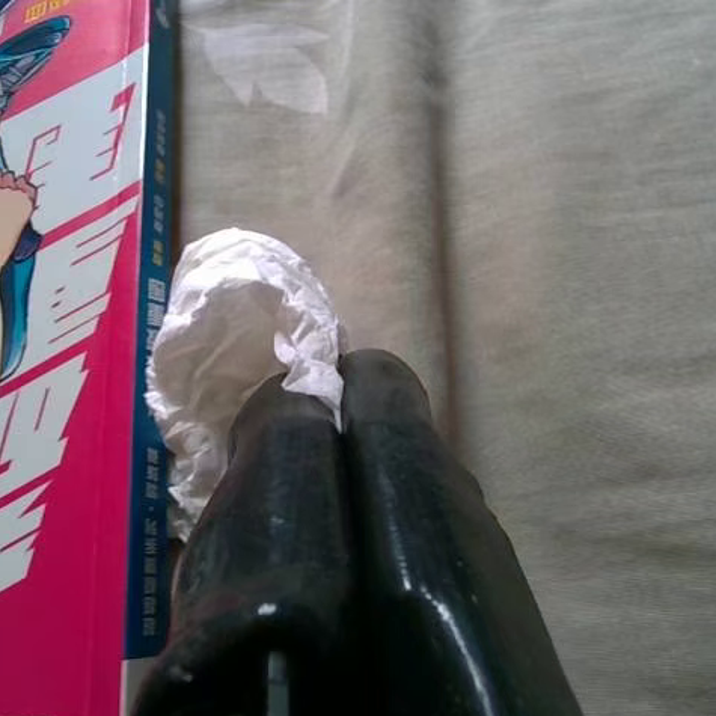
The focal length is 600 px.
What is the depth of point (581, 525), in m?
0.103
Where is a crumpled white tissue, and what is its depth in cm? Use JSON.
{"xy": [232, 324], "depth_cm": 10.5}
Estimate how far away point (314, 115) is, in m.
0.139
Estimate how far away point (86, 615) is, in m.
0.091
